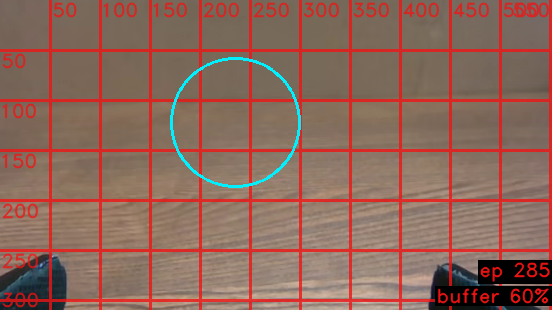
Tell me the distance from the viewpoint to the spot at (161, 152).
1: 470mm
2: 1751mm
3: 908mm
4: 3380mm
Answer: 1
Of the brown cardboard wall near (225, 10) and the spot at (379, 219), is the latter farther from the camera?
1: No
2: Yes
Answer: 1
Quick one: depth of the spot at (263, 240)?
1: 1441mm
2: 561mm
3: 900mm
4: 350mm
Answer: 4
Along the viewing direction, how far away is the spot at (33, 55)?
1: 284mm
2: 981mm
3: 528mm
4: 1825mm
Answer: 3
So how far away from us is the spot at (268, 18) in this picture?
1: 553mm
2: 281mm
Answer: 1
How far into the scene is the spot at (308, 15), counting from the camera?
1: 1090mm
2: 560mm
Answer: 2
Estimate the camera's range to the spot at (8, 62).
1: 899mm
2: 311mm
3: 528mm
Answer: 3
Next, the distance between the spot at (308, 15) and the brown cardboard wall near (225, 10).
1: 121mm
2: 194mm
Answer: 1
